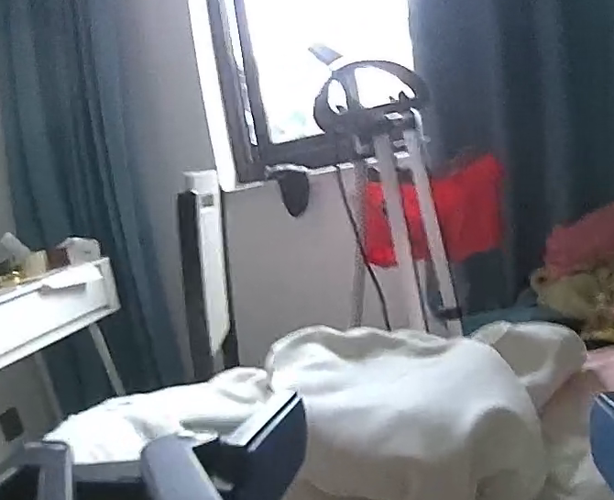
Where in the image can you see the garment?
(408, 437)

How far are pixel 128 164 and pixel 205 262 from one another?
86.5 cm

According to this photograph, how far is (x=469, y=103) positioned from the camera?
1.57m

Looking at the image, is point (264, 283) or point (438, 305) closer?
point (438, 305)

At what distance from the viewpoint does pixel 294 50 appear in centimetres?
183.3

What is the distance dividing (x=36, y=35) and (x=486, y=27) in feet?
4.31

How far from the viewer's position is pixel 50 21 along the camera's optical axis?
1.87m

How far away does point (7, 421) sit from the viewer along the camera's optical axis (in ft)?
6.35

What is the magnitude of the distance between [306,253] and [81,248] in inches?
25.36

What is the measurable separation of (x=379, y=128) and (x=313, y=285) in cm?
70.2

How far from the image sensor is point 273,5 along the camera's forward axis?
1.83 metres

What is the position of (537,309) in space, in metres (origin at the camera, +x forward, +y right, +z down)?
(1.354, 0.475, 0.124)

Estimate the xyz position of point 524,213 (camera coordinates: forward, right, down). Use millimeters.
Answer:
(1586, 522, -90)

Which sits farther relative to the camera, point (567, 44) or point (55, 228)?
point (55, 228)

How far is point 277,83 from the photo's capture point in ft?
6.14

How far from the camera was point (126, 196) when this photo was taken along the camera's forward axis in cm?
194.1

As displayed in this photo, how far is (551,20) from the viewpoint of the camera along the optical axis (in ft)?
4.87
